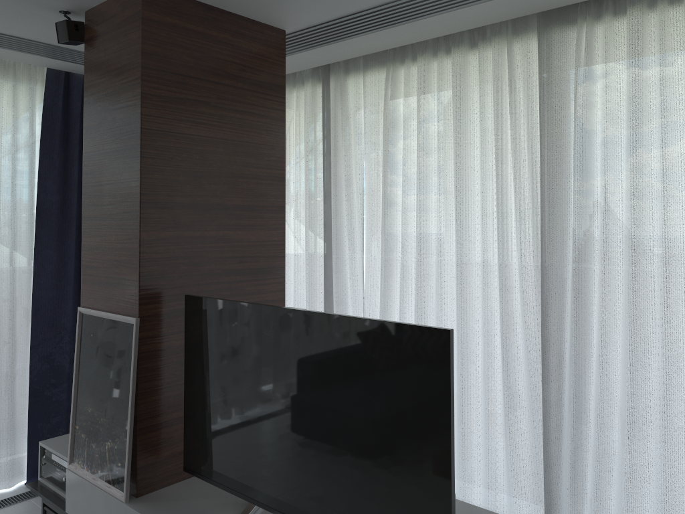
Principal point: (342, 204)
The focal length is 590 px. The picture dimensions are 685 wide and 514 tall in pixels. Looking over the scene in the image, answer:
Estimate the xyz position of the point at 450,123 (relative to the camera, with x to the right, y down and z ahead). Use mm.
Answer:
(586, -438, 3203)

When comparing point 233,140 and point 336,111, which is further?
point 336,111

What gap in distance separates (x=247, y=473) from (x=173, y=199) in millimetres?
1105

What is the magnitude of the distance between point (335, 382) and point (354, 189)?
1.89 m

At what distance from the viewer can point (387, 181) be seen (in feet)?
11.0

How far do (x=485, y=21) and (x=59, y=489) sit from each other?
3004 millimetres

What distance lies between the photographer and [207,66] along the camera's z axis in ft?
8.58

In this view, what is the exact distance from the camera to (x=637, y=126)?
2486 millimetres

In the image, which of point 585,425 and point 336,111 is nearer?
point 585,425

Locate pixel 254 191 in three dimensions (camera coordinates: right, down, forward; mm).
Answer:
(-417, -59, 2801)

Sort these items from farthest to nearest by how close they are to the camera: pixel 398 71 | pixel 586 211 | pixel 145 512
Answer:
pixel 398 71 > pixel 586 211 > pixel 145 512

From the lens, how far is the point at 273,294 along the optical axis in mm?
2873

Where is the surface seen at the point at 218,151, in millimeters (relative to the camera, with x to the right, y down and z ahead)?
(-556, -236, 2647)

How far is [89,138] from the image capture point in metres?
2.65

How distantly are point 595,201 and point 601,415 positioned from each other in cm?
94

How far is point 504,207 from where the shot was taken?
2.92 m

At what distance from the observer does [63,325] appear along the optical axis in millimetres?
3724

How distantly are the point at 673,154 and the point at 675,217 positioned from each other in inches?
10.2

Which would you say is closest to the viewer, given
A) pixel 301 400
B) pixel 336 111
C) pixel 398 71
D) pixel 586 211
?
pixel 301 400

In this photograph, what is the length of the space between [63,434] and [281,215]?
2159 millimetres

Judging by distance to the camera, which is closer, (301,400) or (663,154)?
(301,400)

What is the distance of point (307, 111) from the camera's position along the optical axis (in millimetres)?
3820

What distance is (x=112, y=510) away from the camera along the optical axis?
7.62 ft
